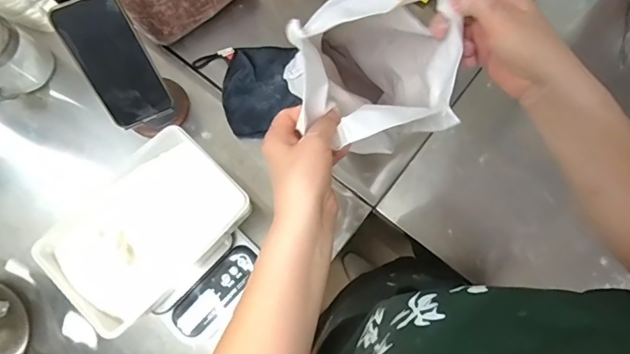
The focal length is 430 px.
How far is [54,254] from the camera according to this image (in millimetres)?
540

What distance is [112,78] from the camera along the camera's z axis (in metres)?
0.561

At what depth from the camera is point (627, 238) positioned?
361 millimetres

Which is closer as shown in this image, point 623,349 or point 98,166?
point 623,349

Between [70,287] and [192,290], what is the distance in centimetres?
14.2

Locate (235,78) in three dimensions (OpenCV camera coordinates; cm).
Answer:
(-11.9, -14.9, 64.9)

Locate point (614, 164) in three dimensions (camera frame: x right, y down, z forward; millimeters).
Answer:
(246, -10, 336)

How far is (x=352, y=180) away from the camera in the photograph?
0.640 metres

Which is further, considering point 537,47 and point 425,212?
point 425,212

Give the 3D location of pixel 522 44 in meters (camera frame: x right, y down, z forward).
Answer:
(0.163, -0.104, 0.321)

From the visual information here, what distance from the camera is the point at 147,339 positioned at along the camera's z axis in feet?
2.018

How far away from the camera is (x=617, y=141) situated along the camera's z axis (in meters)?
0.327

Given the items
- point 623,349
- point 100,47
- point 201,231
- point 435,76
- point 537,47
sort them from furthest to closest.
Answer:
point 201,231 > point 100,47 > point 435,76 > point 537,47 > point 623,349

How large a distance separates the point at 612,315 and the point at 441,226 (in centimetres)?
37.0

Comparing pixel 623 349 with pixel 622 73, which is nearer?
pixel 623 349

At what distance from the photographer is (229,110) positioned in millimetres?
647

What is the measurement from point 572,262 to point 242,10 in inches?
24.96

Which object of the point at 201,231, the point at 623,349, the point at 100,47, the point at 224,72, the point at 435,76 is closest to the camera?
the point at 623,349

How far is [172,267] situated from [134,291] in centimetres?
5.1

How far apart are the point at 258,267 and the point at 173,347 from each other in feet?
1.096

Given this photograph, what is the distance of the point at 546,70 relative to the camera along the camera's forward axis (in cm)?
32.2

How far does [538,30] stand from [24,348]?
71.5 cm

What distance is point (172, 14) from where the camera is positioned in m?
0.628
